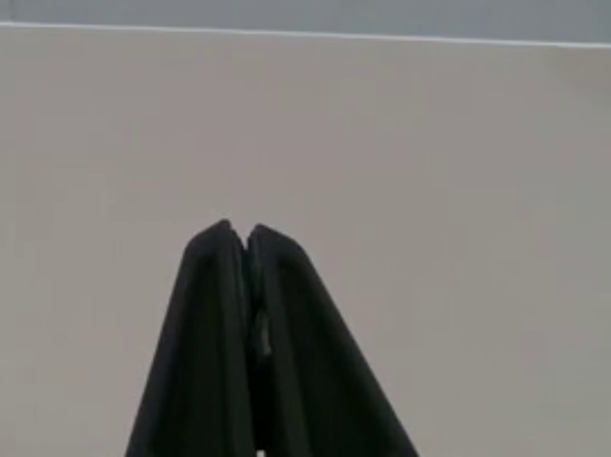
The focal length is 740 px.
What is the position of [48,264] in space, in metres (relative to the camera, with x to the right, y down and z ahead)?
(-0.153, 0.021, 0.423)

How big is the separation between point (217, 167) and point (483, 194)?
18.2 centimetres

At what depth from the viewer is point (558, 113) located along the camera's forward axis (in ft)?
2.049

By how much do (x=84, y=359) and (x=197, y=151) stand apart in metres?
0.205

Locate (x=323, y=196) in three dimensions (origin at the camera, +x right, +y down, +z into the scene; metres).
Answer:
(0.010, -0.021, 0.506)

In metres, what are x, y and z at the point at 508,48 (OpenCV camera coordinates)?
(0.179, -0.162, 0.712)

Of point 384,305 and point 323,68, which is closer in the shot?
point 384,305

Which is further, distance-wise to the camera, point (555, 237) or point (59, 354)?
point (555, 237)

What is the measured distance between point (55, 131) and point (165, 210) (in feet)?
0.417

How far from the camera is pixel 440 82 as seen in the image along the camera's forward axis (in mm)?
651

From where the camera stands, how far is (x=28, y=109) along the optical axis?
555 millimetres

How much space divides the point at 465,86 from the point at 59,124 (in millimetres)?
334

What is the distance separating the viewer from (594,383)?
40.6 cm

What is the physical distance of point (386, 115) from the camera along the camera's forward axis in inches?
23.53

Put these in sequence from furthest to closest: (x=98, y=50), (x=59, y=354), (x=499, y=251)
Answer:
(x=98, y=50), (x=499, y=251), (x=59, y=354)

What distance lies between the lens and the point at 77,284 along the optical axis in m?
0.413

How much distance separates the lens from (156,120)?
56.0 cm

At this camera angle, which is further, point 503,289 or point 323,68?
point 323,68

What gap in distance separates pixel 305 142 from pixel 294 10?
0.202 metres

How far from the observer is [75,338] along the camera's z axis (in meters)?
0.382

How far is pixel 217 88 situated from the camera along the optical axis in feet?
1.992

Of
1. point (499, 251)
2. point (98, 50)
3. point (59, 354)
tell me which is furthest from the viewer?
point (98, 50)

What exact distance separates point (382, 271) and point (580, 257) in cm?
12.6
